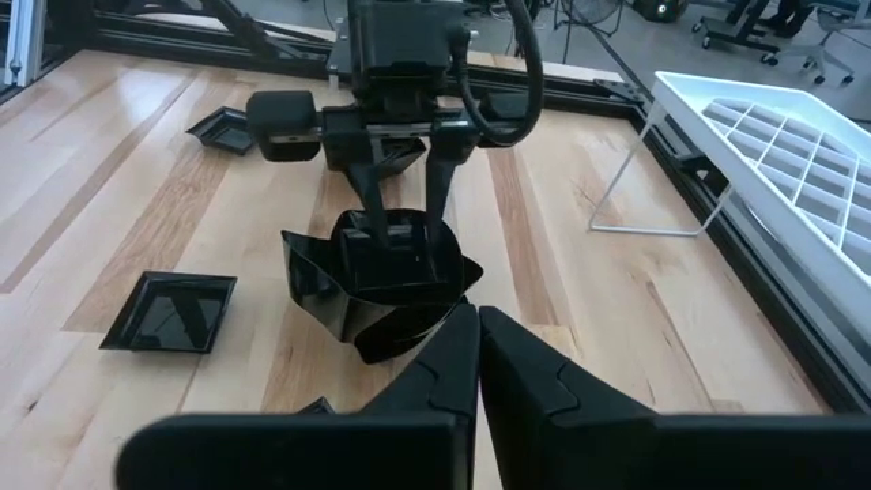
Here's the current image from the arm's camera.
* **gripper tip distance to the small square plate at x=170, y=315 (mm):** 261
